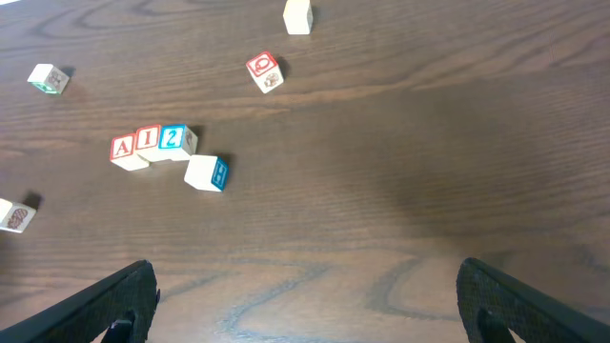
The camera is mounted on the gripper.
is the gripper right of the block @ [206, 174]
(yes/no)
yes
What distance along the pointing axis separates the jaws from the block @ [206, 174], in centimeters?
That'd be 21.3 cm.
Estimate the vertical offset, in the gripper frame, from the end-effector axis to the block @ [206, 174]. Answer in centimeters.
Shift 6.4 cm down.
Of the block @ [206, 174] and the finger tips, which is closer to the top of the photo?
The block @ [206, 174] is closer to the top edge than the finger tips.
